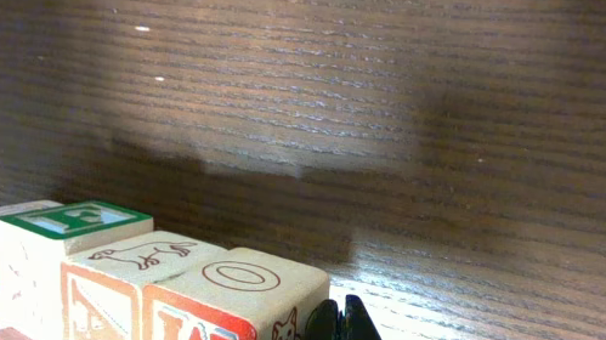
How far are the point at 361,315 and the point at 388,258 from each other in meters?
0.041

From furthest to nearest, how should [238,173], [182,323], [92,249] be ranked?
[238,173], [92,249], [182,323]

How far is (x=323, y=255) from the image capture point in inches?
4.91

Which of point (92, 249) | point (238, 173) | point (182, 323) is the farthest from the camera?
point (238, 173)

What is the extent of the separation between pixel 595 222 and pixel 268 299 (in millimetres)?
90

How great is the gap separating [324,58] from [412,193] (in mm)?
48

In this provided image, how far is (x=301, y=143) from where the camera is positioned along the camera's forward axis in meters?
0.124

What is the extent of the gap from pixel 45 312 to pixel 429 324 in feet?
0.351

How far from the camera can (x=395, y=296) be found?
0.390 ft

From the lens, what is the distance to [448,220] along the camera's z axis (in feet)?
0.370

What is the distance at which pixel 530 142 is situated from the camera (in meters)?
0.105

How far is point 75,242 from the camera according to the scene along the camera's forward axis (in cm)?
10.5

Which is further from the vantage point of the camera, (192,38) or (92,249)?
(192,38)

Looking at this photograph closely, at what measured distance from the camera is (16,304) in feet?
0.365

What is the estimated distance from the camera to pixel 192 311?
0.081 m

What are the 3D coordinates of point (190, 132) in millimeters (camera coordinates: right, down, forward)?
(-37, -12, 136)

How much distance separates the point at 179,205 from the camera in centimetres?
13.9

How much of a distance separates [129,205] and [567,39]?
14.7 centimetres

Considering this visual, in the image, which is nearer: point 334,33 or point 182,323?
point 182,323

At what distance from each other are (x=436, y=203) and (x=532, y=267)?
0.032 meters

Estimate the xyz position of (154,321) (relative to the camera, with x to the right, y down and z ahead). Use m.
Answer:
(-0.032, 0.033, 0.086)

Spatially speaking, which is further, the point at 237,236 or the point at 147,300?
the point at 237,236

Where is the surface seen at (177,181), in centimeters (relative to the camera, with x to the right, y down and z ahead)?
(-4.3, 0.4, 13.8)
